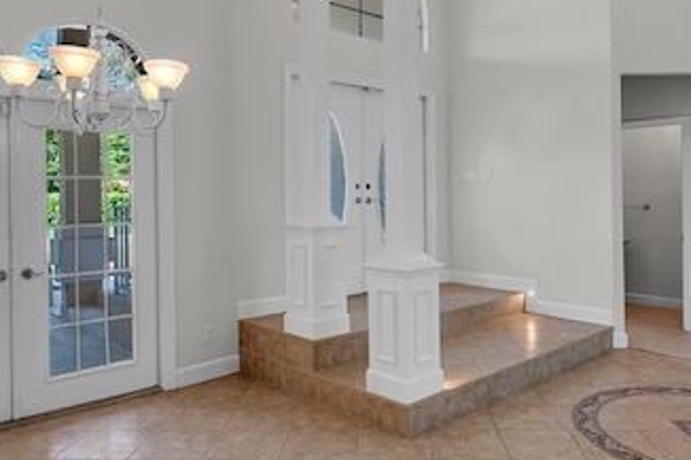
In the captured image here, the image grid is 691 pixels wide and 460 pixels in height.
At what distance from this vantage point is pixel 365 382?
376cm

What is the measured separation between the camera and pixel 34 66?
2190 millimetres

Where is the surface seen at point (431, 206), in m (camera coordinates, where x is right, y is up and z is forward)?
(0.85, 0.25, 6.11)

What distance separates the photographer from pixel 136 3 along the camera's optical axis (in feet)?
12.5

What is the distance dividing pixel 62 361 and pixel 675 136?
6.73 metres

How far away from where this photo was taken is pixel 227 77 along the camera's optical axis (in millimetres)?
4335

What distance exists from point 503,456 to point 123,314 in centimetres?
249

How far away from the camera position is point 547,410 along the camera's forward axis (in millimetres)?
3884

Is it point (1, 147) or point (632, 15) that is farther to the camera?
point (632, 15)

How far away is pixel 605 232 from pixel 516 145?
1145 mm

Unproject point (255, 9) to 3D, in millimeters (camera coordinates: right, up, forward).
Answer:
(-713, 1727, 4484)

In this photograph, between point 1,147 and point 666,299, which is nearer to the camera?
point 1,147

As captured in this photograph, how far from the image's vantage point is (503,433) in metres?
3.52

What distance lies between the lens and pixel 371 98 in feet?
18.2

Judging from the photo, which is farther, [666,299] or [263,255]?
[666,299]

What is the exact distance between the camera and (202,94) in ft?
13.7

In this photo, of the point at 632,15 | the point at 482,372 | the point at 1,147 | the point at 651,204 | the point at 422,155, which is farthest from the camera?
the point at 651,204

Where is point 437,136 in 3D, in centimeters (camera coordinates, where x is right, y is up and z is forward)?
(93, 97, 613)

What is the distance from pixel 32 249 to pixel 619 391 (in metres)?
3.94

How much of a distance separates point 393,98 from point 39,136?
216 cm

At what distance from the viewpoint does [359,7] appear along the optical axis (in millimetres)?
5473

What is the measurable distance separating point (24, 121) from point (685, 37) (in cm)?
521

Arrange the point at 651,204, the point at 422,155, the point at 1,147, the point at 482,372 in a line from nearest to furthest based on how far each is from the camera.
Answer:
the point at 1,147 → the point at 482,372 → the point at 422,155 → the point at 651,204
